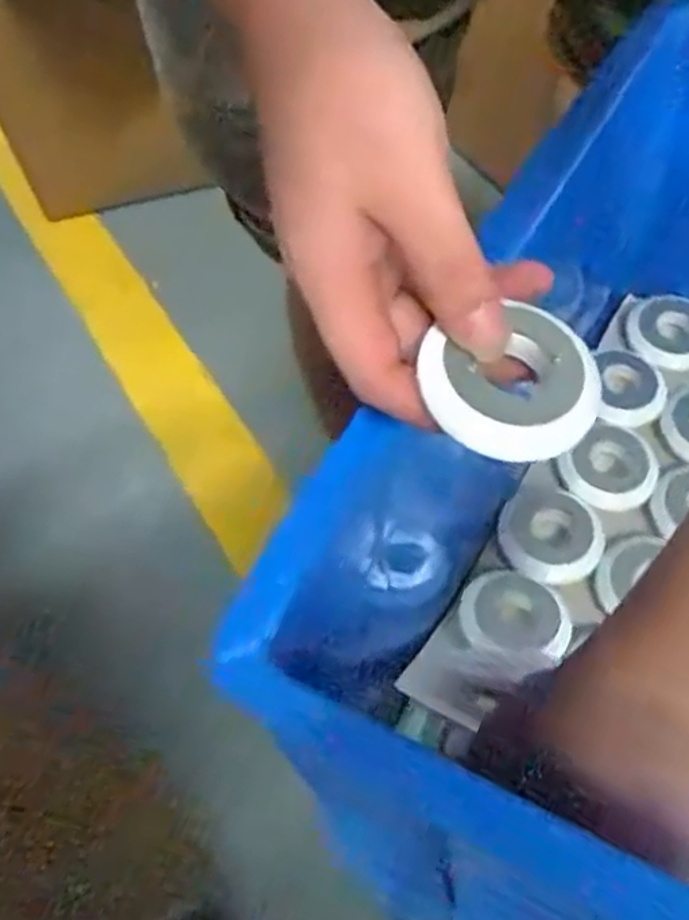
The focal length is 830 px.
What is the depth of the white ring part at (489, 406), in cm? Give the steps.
Edge pixels: (417, 381), (601, 381)
Real span ≈ 5.8 cm
Apparent span = 601 − 417 = 184 px
Distance = focal length × real span / apparent span = 830 × 5.8 / 184 = 26.2 cm
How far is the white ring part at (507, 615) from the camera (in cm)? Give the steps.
Edge pixels: (457, 619), (570, 619)
Real span ≈ 5.8 cm
Apparent span = 570 − 457 = 113 px
Distance = focal length × real span / apparent span = 830 × 5.8 / 113 = 42.6 cm
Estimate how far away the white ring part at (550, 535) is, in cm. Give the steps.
Edge pixels: (496, 536), (604, 536)
Real span ≈ 6.0 cm
Apparent span = 604 − 496 = 108 px
Distance = focal length × real span / apparent span = 830 × 6.0 / 108 = 46.1 cm
